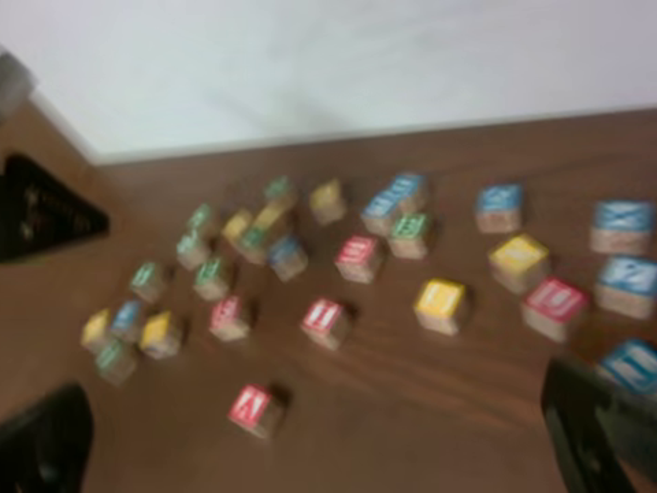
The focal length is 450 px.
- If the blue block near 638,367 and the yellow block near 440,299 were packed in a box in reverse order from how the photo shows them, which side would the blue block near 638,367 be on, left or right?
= left
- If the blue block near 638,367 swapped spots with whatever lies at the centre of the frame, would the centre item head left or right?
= right
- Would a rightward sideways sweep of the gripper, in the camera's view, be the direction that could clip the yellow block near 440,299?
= yes
